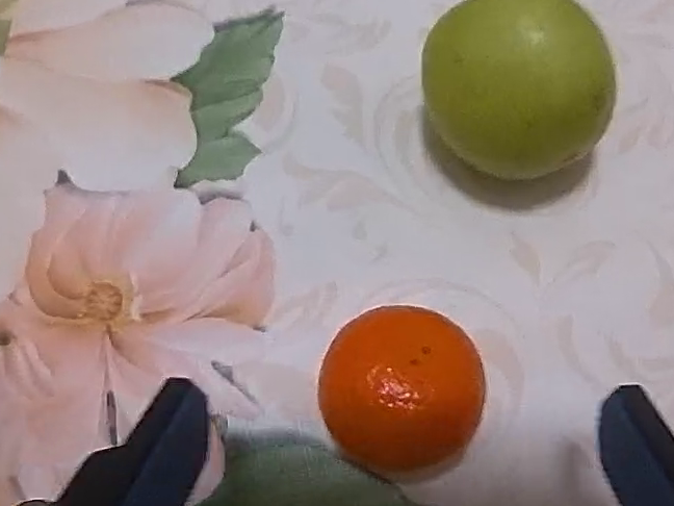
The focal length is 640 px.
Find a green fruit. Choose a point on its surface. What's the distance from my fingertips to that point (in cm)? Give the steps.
Where the fingertips would meet: at (406, 390), depth ~ 13.1 cm
Green fruit: at (517, 67), depth ~ 14.8 cm
Ahead = object depth - fingertip depth = 14.8 - 13.1 = 1.7 cm
Right of the fingertips ~ 2.6 cm
Down from the fingertips ~ -7.2 cm
Total distance = sqrt(ahead**2 + right**2 + down**2) = sqrt(1.7**2 + 2.6**2 + (-7.2)**2) = 7.8 cm
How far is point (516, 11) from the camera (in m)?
0.150
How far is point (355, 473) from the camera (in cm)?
14.7
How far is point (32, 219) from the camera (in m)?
0.169
